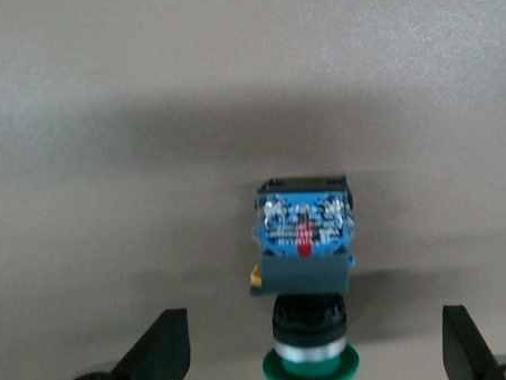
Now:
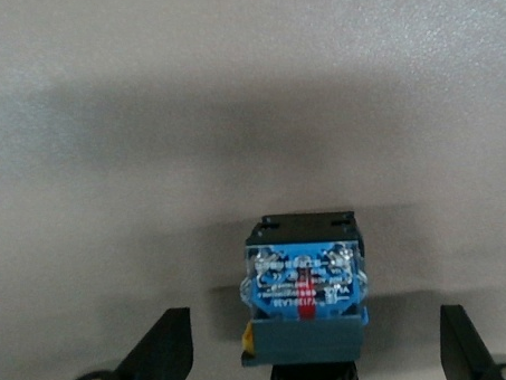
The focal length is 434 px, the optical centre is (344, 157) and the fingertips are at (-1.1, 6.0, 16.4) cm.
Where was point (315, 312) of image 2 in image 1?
[311, 251]
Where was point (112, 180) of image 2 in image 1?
[140, 182]
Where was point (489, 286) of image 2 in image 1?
[469, 267]
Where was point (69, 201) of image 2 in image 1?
[104, 201]
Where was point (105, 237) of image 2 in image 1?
[137, 227]
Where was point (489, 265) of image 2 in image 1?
[467, 247]
